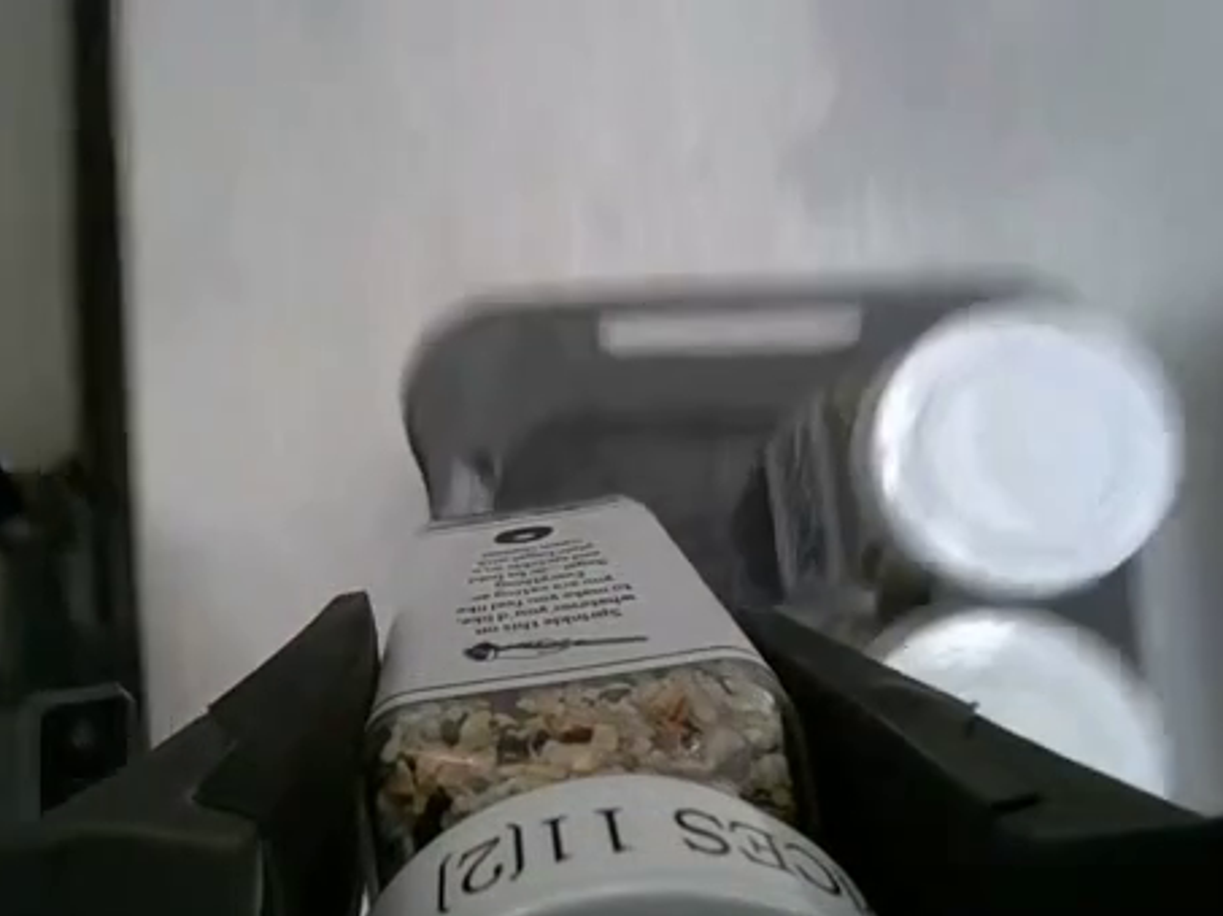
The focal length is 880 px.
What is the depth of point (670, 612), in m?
0.095
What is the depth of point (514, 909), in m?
0.063
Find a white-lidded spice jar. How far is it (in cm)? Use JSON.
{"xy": [571, 660], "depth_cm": 8.8}
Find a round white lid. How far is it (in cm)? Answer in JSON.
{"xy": [1046, 679], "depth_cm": 13.4}
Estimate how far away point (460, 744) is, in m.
0.081
